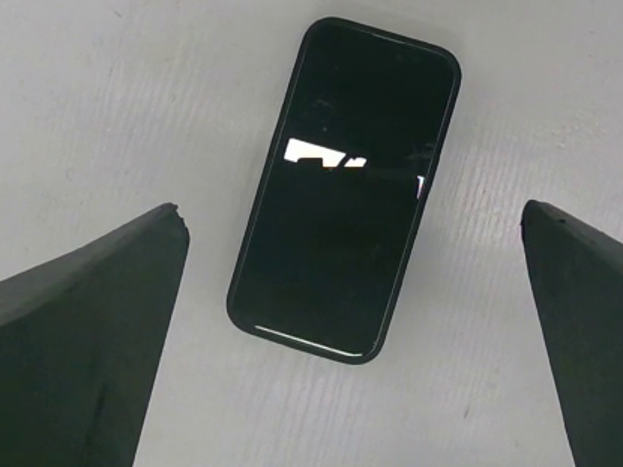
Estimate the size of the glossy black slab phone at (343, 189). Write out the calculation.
Physical span: about 15.0 cm
Endpoints: (296, 347), (390, 34)
Apparent span = sqrt((390 - 296)^2 + (347 - 34)^2) = 327 px
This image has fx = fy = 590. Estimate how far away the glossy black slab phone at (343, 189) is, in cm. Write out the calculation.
Distance from the camera = focal length * physical span / apparent span = 590 * 15.0 / 327 = 27.1 cm
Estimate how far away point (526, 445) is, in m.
0.277
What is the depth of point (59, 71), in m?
0.281
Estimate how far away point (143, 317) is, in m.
0.122
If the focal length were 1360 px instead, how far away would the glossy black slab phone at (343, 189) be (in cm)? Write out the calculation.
Distance from the camera = focal length * physical span / apparent span = 1360 * 15.0 / 327 = 62.4 cm
